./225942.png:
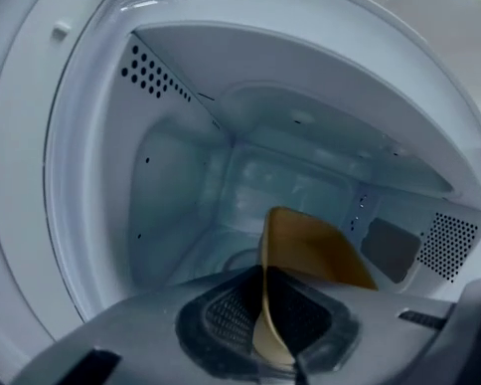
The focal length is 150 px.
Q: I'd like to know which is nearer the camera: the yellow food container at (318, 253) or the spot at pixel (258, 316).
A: spot at pixel (258, 316)
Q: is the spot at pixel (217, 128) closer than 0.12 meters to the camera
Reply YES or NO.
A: NO.
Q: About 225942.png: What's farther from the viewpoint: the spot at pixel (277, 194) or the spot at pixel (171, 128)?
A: spot at pixel (277, 194)
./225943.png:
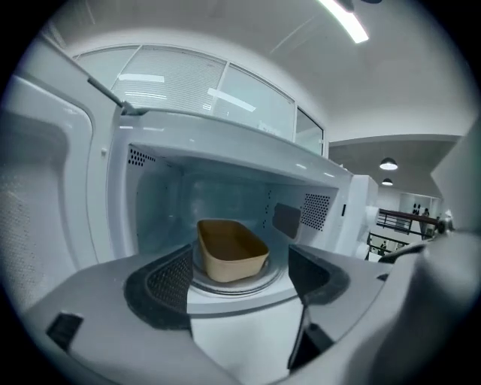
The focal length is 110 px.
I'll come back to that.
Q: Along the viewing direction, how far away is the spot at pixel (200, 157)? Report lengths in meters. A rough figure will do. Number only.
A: 0.10
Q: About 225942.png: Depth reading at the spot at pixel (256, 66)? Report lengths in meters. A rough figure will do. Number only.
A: 0.06
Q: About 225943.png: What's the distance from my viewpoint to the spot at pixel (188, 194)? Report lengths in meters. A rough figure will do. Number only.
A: 0.33
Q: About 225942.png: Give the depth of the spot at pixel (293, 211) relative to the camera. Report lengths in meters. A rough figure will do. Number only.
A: 0.19
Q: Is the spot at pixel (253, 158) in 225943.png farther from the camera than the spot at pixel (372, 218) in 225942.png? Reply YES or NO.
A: NO.
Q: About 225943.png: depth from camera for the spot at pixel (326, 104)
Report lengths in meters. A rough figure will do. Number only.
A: 1.78
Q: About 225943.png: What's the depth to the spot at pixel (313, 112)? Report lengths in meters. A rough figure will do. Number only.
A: 1.58
